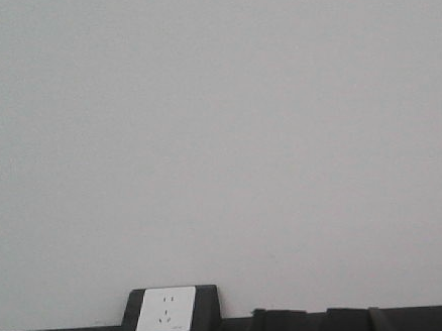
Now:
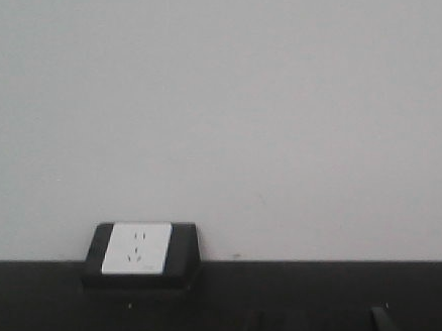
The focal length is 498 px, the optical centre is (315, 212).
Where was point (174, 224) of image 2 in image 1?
[197, 286]
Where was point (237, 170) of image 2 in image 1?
[251, 235]
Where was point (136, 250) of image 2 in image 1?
[166, 312]
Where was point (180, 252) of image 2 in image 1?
[204, 312]
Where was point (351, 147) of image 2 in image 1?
[349, 209]
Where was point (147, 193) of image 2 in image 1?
[173, 261]
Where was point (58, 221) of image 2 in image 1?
[95, 291]
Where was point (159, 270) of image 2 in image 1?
[187, 329]
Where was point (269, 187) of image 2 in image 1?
[280, 248]
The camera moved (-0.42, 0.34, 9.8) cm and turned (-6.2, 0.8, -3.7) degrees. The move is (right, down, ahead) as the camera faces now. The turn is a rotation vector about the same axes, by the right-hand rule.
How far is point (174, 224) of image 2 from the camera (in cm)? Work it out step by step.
Match in image 1: (197, 286)
Lens distortion: small
Corrected for the turn = (197, 286) rotated by (6.2, -0.8, 3.7) degrees = (188, 224)
Shift in x = 188 − 174 = 14 px
Pixels from centre = 188 − 315 = -127 px
Depth = (focal length × move right − pixels from centre × move ahead) ÷ shift = (498 × (-0.42) − (-127) × 9.8) ÷ 14 = (-209.16 − (-1244.6)) ÷ 14 = 1035.44 ÷ 14 = 74.0 cm
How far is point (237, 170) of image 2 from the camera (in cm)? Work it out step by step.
Match in image 1: (251, 235)
Lens distortion: small
Corrected for the turn = (251, 235) rotated by (6.2, -0.8, 3.7) degrees = (244, 177)
Shift in x = 244 − 237 = 7 px, too small to triangulate
Depth by eye ≈ 71.8 cm
